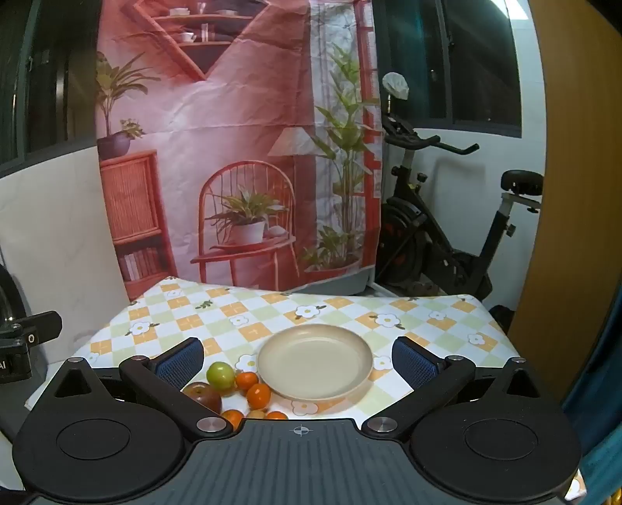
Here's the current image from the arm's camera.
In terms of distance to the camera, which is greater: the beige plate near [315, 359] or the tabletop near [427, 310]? tabletop
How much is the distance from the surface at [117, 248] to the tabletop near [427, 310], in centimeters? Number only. 99.5
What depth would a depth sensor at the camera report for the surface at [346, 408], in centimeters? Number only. 39.5
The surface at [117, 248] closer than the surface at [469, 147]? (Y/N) Y
